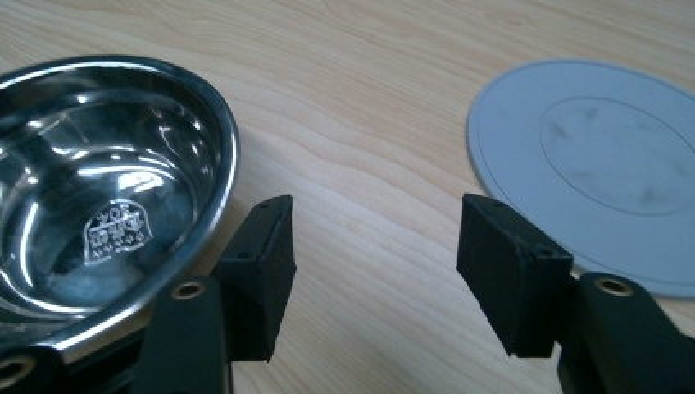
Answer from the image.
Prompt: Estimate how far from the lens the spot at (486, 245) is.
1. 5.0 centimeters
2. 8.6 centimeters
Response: 2.

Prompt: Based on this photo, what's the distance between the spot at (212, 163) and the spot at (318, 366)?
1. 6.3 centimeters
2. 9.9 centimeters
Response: 2.

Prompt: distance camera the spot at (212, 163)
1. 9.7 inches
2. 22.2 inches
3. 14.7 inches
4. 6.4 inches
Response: 4.

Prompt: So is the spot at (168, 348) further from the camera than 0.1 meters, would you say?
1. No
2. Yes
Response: 1.

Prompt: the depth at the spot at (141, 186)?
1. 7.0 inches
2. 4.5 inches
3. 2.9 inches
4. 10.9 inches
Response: 1.

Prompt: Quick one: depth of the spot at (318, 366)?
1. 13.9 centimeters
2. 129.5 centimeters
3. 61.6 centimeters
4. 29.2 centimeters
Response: 1.

